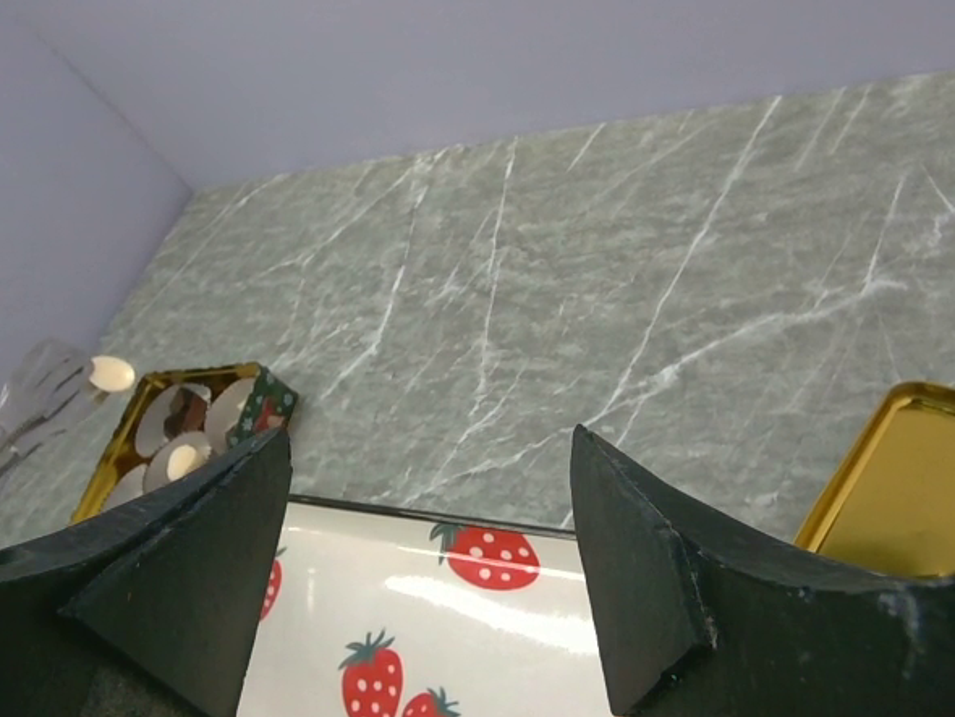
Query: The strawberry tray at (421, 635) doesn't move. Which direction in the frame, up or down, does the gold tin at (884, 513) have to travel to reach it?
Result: Down.
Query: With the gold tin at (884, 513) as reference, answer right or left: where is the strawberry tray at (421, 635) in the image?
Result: Left.
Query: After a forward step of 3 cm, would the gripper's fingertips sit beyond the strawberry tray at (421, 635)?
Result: No.
